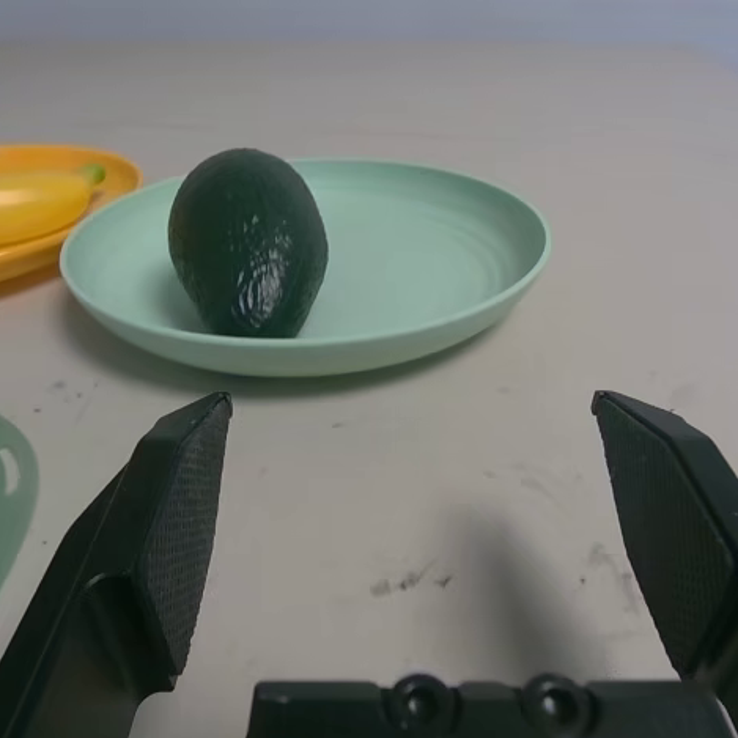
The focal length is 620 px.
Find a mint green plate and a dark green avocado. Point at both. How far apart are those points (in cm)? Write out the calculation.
Mint green plate: at (435, 250), depth ≈ 28.6 cm
Dark green avocado: at (246, 228), depth ≈ 20.2 cm
Offset in the image plane ≈ 7.2 cm
Depth offset = 28.6 - 20.2 = 8.4 cm
Total distance = sqrt(offset in the image plane^2 + depth offset^2) = sqrt(7.2^2 + 8.4^2) = 11.1 cm
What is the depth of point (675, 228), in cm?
32.1
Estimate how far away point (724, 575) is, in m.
0.079
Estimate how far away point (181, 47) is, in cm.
77.9
